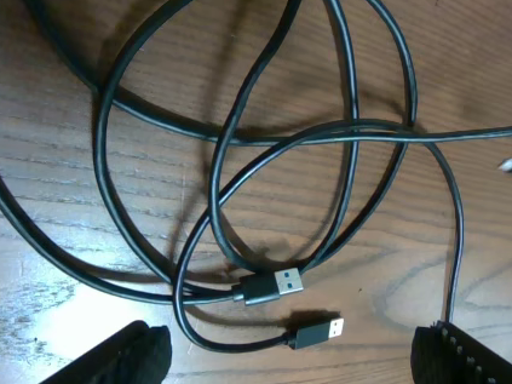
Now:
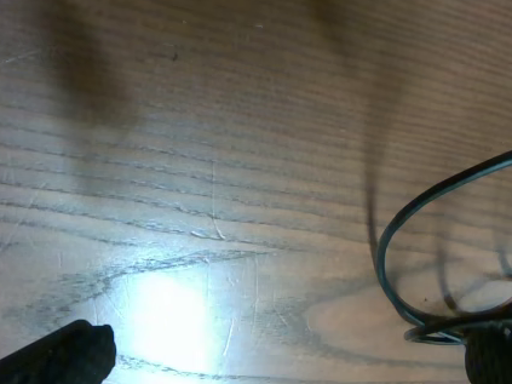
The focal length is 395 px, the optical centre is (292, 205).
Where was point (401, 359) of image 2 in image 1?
[348, 343]
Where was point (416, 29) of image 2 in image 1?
[371, 46]
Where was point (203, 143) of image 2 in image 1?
[174, 148]
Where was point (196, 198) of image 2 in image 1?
[166, 201]
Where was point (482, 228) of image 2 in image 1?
[418, 223]
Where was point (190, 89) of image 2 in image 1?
[163, 94]
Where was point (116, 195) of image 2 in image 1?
[84, 201]
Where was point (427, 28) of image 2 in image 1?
[380, 45]
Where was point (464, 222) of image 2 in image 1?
[404, 218]
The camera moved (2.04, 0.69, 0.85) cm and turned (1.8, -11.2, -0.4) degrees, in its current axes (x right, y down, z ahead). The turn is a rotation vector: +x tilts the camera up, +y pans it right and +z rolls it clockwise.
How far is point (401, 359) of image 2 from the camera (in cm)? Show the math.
Same point in image 1: (348, 343)
Lens distortion: small
With the camera's turn undone = (348, 343) rotated by (-1.8, 11.2, 0.4) degrees = (430, 365)
Parallax in x = 430 - 401 = 29 px
Pixels from centre = 430 - 292 = 138 px
Depth = (focal length · move right - pixels from centre · move ahead) / parallax = (395 · 2.04 - 138 · 0.85) / 29 = (805.8 - 117.3) / 29 = 688.5 / 29 = 23.7 cm
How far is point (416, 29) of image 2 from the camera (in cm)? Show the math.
Same point in image 1: (371, 46)
Lens distortion: small
With the camera's turn undone = (371, 46) rotated by (-1.8, 11.2, 0.4) degrees = (455, 52)
Parallax in x = 455 - 416 = 39 px
Pixels from centre = 455 - 292 = 163 px
Depth = (focal length · move right - pixels from centre · move ahead) / parallax = (395 · 2.04 - 163 · 0.85) / 39 = (805.8 - 138.55) / 39 = 667.25 / 39 = 17.1 cm
